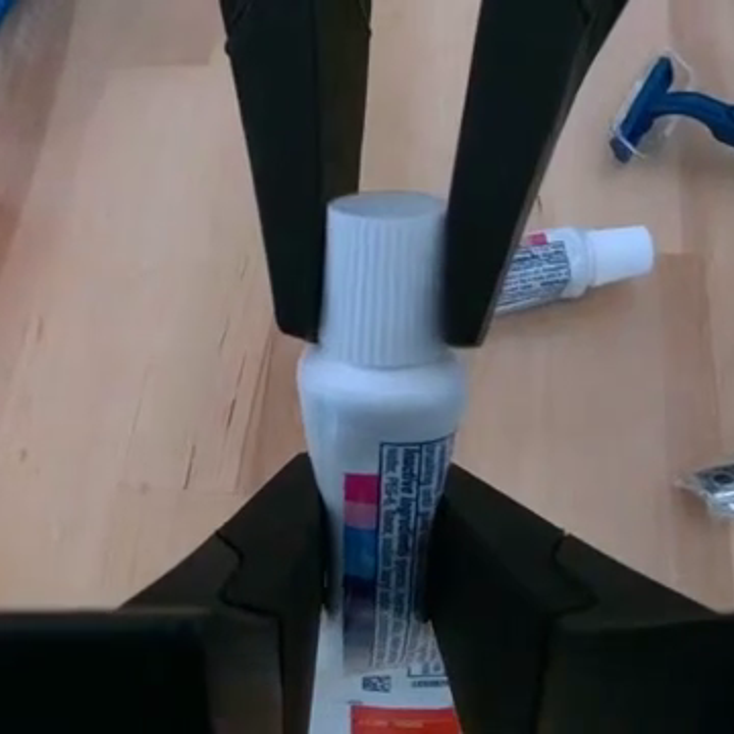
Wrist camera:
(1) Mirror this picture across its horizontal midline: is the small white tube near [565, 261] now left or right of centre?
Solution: right
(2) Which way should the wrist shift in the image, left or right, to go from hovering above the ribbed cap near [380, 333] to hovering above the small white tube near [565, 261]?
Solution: right
